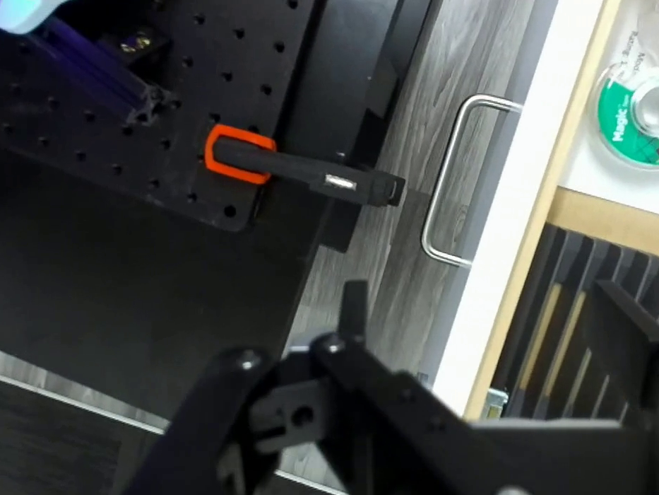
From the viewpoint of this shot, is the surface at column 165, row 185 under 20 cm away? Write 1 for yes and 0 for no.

0

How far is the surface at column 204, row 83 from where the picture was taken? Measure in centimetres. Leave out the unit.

31.4

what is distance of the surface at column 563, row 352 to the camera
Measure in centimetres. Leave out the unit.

34.3

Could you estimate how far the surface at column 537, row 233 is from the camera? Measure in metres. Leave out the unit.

0.283

